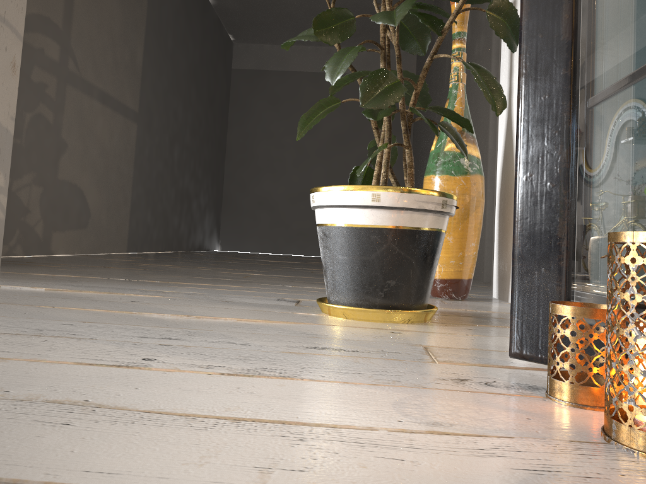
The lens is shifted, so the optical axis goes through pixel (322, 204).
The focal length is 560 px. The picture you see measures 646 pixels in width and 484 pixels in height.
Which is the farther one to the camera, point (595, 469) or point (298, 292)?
point (298, 292)

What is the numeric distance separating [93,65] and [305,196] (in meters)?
4.31

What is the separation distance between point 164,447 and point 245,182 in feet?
24.8

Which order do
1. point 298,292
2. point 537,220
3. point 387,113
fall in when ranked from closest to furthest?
point 537,220, point 387,113, point 298,292

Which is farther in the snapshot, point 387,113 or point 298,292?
point 298,292

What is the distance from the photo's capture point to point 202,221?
6.88 metres

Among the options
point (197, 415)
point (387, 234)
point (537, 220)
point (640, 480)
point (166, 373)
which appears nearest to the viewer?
point (640, 480)

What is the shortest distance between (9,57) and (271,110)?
5820mm

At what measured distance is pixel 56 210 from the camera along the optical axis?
3.47m

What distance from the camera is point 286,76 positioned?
26.2 feet

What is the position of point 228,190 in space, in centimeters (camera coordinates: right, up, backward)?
(-135, 20, -791)

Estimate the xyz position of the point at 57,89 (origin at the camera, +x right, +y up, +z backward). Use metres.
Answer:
(-1.62, 0.70, -3.40)

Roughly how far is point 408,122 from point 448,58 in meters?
3.97

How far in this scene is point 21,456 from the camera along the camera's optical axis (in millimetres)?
391

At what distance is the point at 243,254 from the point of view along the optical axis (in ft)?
20.5

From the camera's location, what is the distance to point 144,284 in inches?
70.9

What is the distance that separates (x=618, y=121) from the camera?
75 cm

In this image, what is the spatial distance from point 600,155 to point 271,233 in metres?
7.17

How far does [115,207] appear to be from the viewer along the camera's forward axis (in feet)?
14.2

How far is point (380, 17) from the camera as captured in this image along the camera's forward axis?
1132mm

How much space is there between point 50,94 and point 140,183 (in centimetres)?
157

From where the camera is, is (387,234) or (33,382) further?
(387,234)

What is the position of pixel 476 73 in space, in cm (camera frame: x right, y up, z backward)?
(33, 28, -122)
